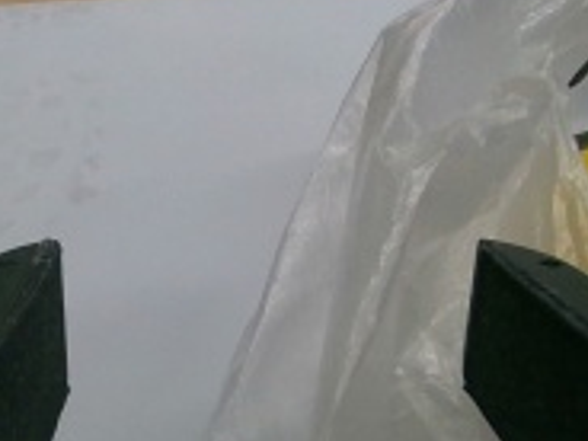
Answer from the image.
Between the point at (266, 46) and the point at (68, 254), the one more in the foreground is the point at (68, 254).
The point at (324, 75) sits 38.6 cm from the camera.
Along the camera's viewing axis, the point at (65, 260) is 25.0 cm out.
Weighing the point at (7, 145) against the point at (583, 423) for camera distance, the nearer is the point at (583, 423).
